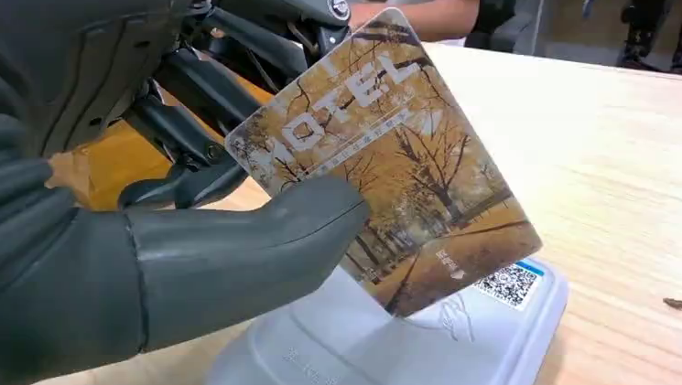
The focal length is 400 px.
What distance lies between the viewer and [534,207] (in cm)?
24.3

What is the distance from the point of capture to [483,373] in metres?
0.12

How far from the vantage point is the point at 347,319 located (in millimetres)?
143

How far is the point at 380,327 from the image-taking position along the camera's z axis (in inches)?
5.44

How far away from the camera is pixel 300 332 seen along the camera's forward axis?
0.14 meters

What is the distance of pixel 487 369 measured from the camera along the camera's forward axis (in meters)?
0.12

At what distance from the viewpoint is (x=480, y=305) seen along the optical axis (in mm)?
142

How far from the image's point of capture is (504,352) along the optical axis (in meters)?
0.13

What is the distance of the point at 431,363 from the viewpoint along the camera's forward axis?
126 mm
